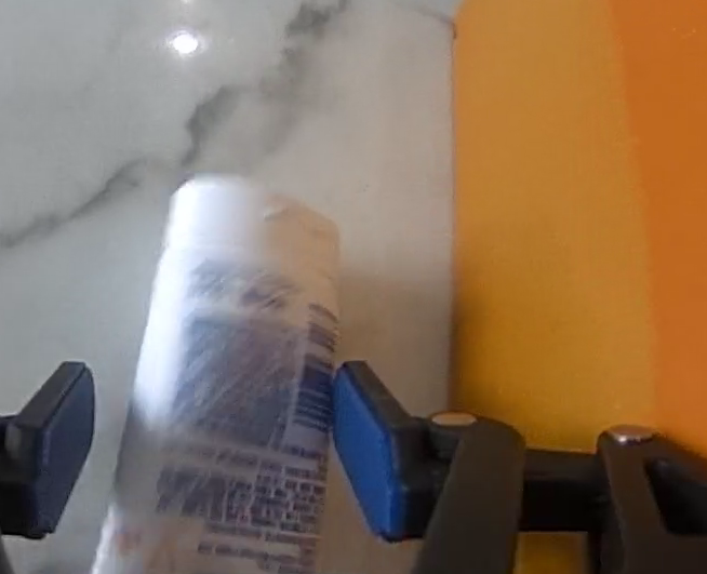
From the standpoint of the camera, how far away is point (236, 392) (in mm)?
126

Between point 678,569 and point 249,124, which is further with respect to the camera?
point 249,124

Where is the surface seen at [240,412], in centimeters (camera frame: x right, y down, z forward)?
(-1.7, 2.0, 12.5)

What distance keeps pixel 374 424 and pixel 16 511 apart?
0.048 m

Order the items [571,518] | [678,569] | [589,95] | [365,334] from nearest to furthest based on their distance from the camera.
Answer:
[678,569] → [571,518] → [589,95] → [365,334]

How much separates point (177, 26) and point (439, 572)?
0.179m

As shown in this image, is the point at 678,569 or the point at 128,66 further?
the point at 128,66

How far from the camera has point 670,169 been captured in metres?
0.125

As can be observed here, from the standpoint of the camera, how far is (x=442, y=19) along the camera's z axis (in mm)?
243

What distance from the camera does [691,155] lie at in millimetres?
120

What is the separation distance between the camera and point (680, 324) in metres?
0.118

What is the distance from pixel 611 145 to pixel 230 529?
0.305 feet

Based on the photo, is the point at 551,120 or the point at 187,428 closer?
the point at 187,428

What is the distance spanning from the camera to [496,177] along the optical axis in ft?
0.618

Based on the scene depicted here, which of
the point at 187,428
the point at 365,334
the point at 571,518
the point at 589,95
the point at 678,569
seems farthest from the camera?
the point at 365,334

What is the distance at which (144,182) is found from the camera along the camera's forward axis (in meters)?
0.188

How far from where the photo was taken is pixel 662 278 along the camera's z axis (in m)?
0.123

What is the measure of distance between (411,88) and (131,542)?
0.155 meters

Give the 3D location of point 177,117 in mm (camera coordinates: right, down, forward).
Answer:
(-44, -43, 198)

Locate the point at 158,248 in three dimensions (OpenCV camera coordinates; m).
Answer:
(-0.045, -0.009, 0.183)

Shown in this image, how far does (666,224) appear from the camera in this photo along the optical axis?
12.4 centimetres

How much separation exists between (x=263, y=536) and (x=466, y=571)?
6.0 cm

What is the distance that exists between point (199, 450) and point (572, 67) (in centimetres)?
10.6
